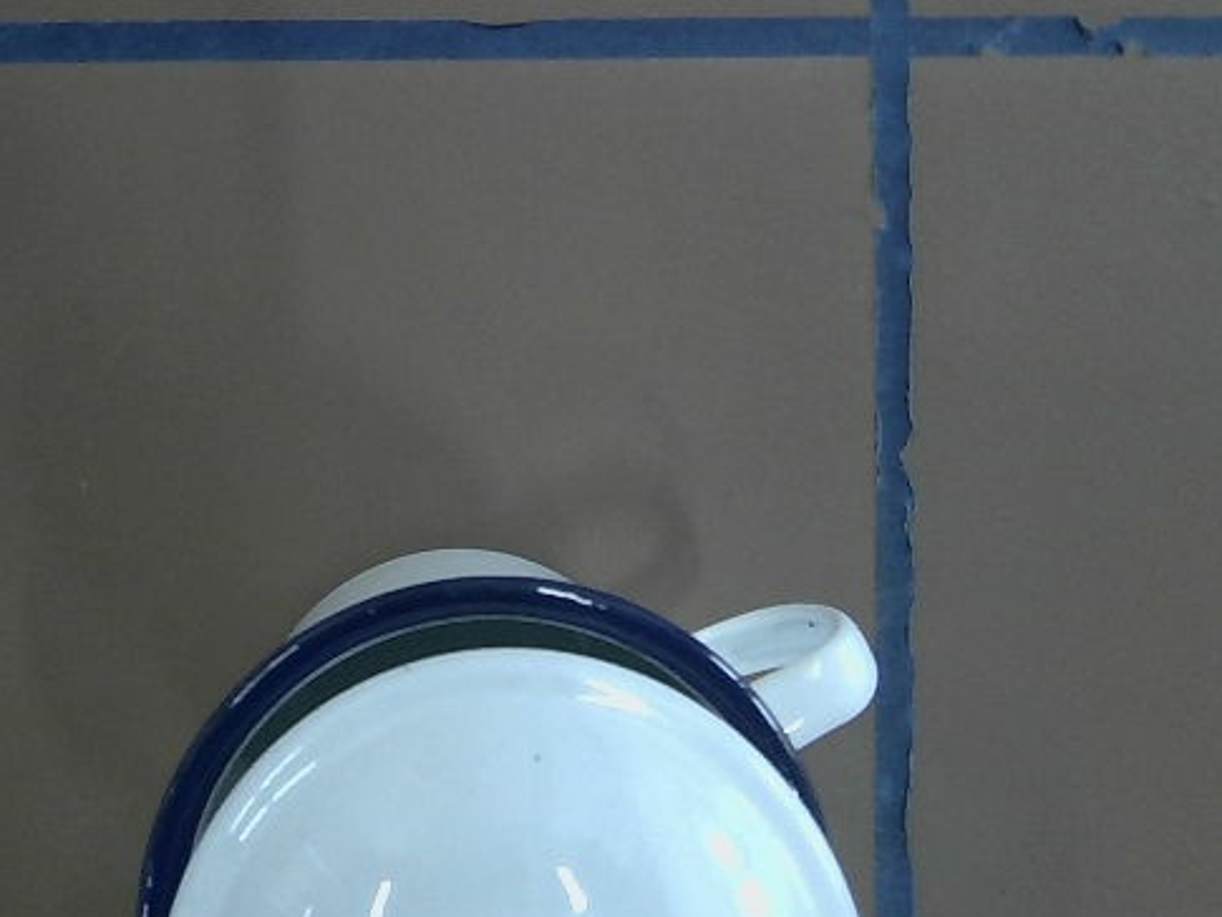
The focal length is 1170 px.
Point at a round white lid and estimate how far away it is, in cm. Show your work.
Position in the image: (532, 804)
Endpoints: (195, 848), (830, 848)
Apparent size = 830 - 195 = 635 px
Actual size ≈ 9.2 cm
Depth = focal length * actual size / apparent size = 1170 * 9.2 / 635 = 17.0 cm
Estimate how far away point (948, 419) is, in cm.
28.7
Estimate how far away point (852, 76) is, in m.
0.286
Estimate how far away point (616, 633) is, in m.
0.190
